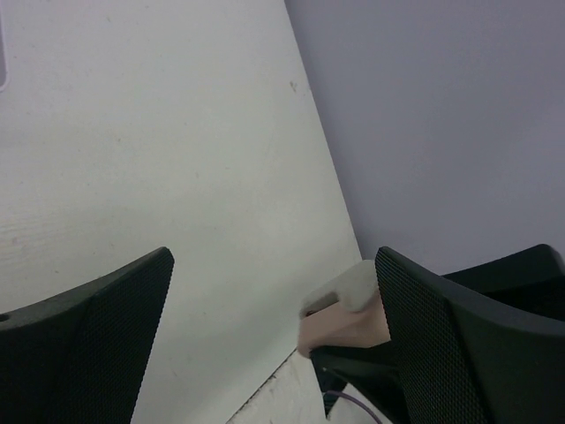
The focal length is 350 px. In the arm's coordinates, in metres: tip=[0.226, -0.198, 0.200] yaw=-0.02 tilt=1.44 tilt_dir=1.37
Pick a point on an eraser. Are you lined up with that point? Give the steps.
Eraser: pixel (349, 306)
Going straight down, the gripper lands at: (48, 323)
Error right in the image ≈ 0.044 m
Error up in the image ≈ -0.008 m (as if seen from straight overhead; perspective puts the point's pixel above the landing spot)
Image right, in the arm's axes = (cos(yaw), sin(yaw)) = (cos(-0.02), sin(-0.02)) = (1.000, -0.020)
Image up, in the arm's axes = (-sin(yaw), cos(yaw)) = (0.020, 1.000)
Move = error right × image right + error up × image up = 0.044 × (1.000, -0.020) + (-0.008) × (0.020, 1.000) = (0.044, -0.009) m
Goal = tip + move = (0.226, -0.198) + (0.044, -0.009) = (0.270, -0.207) m
Distance to move = √(0.044² + (-0.009)²) = 0.045 m
Lined up (within 0.02 m)? 0.045 ≥ 0.02, so no
